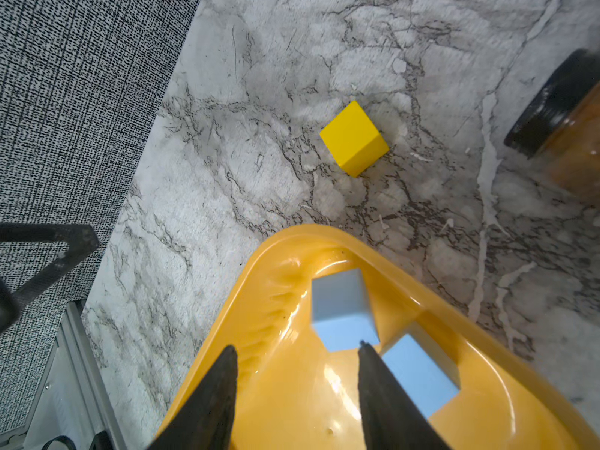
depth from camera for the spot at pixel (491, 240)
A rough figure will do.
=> 145 millimeters
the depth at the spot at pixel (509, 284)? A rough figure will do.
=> 139 millimeters
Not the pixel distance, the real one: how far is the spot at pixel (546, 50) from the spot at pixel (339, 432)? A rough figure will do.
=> 251 millimeters
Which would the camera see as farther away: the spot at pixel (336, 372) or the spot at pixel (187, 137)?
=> the spot at pixel (187, 137)
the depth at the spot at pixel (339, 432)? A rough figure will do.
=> 173 millimeters
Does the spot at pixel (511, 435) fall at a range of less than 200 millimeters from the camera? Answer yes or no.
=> yes
